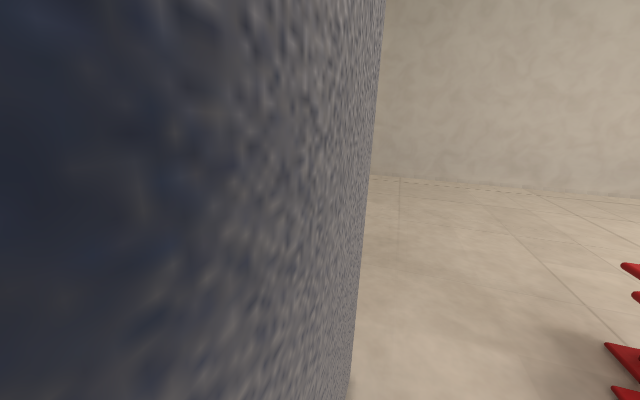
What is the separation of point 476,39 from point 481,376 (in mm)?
5688

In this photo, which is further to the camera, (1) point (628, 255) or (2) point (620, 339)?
(1) point (628, 255)

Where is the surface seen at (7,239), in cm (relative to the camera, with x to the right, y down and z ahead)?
(-7.7, 1.0, 6.3)

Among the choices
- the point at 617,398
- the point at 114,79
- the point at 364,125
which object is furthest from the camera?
the point at 617,398

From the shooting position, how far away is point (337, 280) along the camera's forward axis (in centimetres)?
51.9

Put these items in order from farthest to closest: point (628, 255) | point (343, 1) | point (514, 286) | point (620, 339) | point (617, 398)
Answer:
point (628, 255) > point (514, 286) > point (620, 339) > point (617, 398) > point (343, 1)

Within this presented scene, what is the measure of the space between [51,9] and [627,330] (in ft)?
8.07

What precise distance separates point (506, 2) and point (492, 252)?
484.0 centimetres

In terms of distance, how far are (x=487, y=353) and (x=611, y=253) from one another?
2.29 metres

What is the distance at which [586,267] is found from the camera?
2.15 metres

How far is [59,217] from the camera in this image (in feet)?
0.24

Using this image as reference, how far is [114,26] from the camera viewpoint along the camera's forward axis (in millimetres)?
79

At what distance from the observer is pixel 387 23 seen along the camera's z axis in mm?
5111

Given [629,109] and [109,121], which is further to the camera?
[629,109]

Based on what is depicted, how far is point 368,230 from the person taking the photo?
107.84 inches

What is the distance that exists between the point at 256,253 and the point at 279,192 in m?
0.05

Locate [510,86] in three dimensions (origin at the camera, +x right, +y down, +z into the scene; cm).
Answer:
(359.9, -214.4, 478.0)

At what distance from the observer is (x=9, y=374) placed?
66 mm

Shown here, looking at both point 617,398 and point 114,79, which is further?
point 617,398

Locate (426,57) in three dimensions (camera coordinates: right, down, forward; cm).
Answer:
(213.0, -285.0, 506.1)

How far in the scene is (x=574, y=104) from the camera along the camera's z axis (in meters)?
4.57

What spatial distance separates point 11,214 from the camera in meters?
0.06

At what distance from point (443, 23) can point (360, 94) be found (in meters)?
5.82
